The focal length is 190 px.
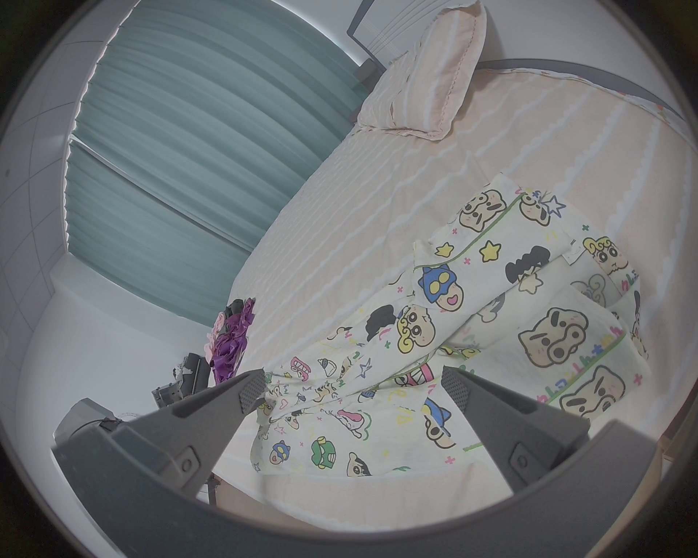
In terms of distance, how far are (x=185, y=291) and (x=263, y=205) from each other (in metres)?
1.465

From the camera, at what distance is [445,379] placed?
0.270ft

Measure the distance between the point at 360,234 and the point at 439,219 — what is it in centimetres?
16.4

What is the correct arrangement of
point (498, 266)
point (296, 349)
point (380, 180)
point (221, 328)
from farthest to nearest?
point (221, 328) → point (380, 180) → point (296, 349) → point (498, 266)

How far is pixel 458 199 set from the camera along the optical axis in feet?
0.745

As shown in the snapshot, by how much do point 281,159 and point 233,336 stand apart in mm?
1266

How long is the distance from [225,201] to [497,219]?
5.782 ft

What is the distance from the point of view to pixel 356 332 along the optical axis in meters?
0.227

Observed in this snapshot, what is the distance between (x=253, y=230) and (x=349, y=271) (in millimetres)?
1546

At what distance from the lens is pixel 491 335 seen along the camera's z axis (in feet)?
0.469

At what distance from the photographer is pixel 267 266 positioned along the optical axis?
2.706 ft

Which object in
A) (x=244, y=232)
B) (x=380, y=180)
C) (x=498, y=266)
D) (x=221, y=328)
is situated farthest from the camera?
(x=244, y=232)

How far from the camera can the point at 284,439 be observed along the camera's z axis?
0.831 feet

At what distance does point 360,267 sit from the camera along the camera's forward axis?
0.322 m

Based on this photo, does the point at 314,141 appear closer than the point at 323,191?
No

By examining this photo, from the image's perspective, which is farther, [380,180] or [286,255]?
[286,255]

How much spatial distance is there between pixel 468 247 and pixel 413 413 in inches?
6.83

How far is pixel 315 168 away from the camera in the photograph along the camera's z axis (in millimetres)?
1330

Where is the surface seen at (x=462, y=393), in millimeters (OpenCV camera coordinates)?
(49, 50, 66)

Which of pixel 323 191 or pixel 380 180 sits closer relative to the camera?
pixel 380 180

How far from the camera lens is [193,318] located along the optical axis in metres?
2.084

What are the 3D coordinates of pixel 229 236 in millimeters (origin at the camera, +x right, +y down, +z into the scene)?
(-1088, -394, 1512)

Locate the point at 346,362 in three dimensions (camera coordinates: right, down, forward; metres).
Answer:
(-0.003, 0.104, 0.224)
